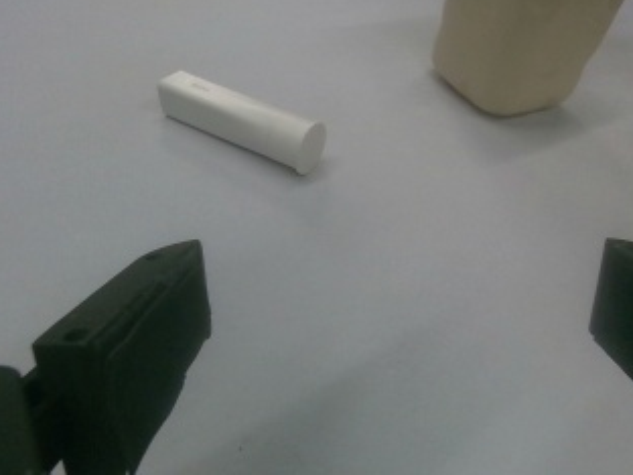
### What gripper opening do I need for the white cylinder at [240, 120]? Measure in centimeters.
I'd say 2.5 cm.

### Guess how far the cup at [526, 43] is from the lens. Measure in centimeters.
Approximately 23.8 cm.

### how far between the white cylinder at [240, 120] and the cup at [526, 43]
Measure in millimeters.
Somewhere around 159 mm.

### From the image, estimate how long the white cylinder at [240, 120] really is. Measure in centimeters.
I make the white cylinder at [240, 120] about 8.9 cm.

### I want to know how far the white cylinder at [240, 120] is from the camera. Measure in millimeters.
I'd say 210 mm.

